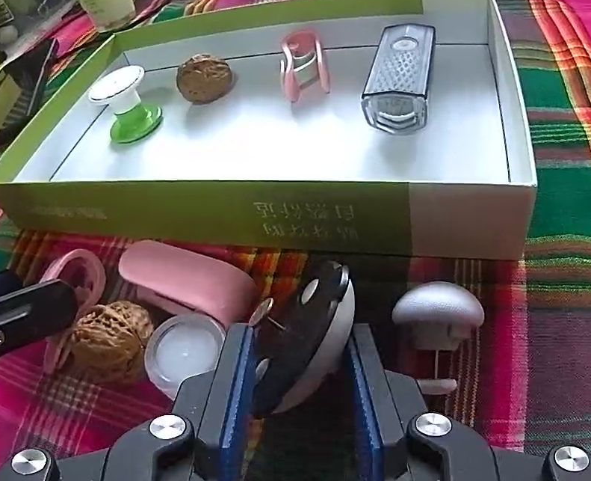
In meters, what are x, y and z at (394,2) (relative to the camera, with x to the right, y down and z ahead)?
(0.053, -0.125, 0.217)

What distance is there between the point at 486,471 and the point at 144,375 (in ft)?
0.39

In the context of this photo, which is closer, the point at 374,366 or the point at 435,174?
the point at 374,366

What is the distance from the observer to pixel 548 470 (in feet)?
0.21

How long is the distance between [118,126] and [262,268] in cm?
14.1

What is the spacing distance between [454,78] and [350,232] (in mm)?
114

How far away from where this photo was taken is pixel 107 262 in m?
0.19

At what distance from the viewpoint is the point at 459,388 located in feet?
0.40

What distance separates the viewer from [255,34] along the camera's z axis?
9.96 inches

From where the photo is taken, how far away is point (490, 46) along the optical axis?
0.681 ft

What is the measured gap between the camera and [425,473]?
71 millimetres

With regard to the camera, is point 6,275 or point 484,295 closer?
point 484,295

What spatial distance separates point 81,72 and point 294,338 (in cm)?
23.1

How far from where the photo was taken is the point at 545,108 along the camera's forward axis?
0.600 feet

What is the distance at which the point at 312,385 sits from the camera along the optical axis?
0.11 meters

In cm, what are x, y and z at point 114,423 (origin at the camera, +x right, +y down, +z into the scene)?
(-6.1, 6.3, 14.0)

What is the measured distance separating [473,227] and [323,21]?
0.16 meters

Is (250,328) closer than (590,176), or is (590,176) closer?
(250,328)

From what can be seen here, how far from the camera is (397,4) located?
0.713ft

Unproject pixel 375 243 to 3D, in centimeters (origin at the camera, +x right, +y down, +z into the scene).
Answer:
(2.6, 0.1, 15.1)

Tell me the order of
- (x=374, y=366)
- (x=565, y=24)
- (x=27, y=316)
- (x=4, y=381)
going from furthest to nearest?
(x=565, y=24) → (x=4, y=381) → (x=27, y=316) → (x=374, y=366)

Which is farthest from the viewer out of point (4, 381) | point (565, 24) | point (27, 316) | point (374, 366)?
point (565, 24)

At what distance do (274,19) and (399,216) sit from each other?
16.5 centimetres
